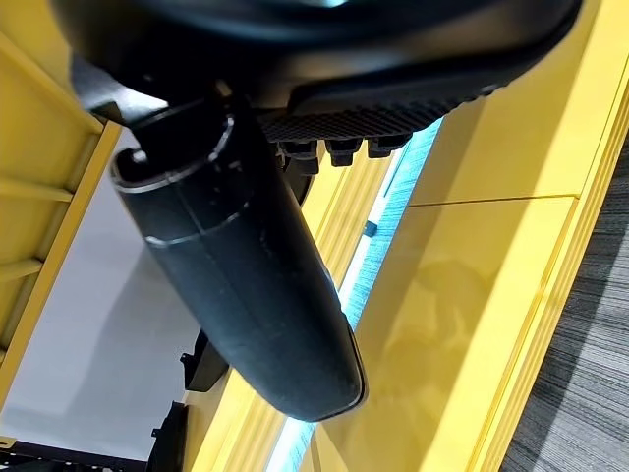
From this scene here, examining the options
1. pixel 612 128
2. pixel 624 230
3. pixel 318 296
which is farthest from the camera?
pixel 624 230

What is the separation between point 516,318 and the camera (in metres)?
0.452

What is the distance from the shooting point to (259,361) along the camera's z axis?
7.4 cm

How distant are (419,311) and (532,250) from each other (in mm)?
244

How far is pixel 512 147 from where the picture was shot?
605mm

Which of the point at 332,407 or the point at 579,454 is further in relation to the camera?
the point at 579,454

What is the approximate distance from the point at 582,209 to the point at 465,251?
7.61 inches

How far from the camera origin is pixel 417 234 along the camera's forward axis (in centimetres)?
76.2

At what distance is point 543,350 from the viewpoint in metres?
0.439

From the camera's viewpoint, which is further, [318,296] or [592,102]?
[592,102]

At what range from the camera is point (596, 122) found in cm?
47.8

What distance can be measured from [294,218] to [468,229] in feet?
2.094

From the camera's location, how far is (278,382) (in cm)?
7.8

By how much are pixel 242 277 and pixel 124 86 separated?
39 millimetres

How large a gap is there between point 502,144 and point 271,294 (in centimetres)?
74.0

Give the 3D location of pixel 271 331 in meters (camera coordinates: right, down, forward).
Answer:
(-0.010, 0.021, 0.070)

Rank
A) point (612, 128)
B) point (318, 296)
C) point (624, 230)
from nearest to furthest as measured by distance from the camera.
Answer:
point (318, 296) → point (612, 128) → point (624, 230)

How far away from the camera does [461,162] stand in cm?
72.9

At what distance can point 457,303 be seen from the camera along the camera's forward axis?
0.558 metres

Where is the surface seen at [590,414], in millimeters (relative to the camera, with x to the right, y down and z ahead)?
(496, 306, 522)

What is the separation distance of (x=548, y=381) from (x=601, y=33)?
0.667 metres

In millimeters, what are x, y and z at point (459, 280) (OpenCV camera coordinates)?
(284, 71, 578)
